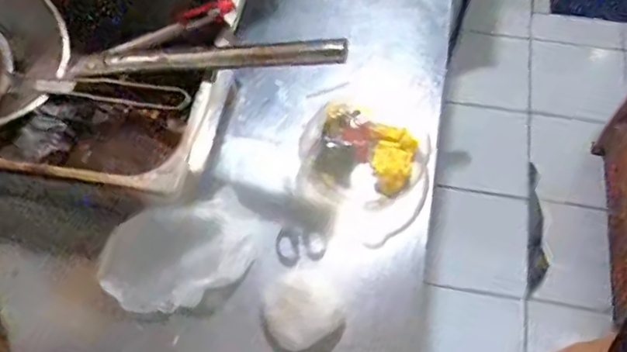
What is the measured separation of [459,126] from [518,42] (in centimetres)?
33.5

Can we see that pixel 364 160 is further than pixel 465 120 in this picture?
No

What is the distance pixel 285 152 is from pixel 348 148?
0.10 meters

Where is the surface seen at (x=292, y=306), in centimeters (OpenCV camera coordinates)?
(-2.4, 14.8, 67.9)

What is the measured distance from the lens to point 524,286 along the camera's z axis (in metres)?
1.54

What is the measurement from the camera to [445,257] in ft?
5.78

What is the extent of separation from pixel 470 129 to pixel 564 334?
682mm

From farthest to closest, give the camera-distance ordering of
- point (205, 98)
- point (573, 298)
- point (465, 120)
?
point (465, 120) > point (573, 298) > point (205, 98)

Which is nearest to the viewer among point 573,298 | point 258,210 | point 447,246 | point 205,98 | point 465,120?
point 205,98

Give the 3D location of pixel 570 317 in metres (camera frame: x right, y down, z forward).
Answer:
(0.669, 0.368, 1.555)

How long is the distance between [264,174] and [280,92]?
12.6 centimetres

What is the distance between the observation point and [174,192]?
0.66 m

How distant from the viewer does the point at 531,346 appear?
1.58 metres

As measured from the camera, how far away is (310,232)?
771 millimetres

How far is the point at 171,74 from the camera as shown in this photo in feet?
2.35

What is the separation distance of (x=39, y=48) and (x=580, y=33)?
1.72 meters

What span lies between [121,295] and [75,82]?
0.880 feet

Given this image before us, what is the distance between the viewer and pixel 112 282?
712 mm

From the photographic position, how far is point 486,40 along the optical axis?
1.89 meters

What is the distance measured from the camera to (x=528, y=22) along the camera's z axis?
76.56 inches

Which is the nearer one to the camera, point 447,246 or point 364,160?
point 364,160

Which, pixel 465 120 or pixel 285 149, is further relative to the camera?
pixel 465 120

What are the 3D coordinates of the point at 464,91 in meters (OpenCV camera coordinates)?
(0.488, -0.272, 1.935)
